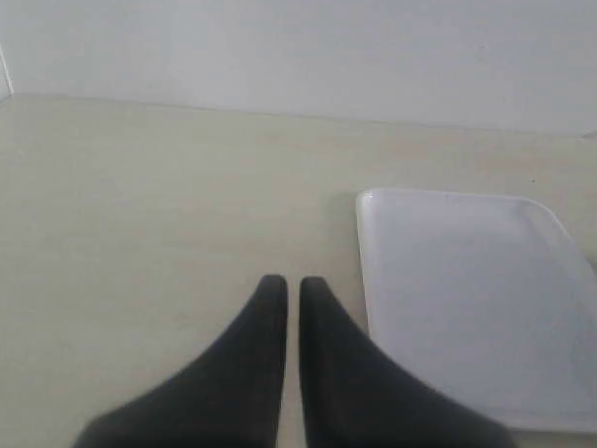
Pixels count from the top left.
depth from camera for the surface at x=529, y=186
Round it.
In this image, the depth of the surface at x=529, y=186 is roughly 52 centimeters.
Who is nearer to the camera, the white tray at x=478, y=300 or the surface at x=535, y=17? Don't guess: give "none" if it isn't shown.
The white tray at x=478, y=300 and the surface at x=535, y=17 differ in depth, and the closer of them is the white tray at x=478, y=300.
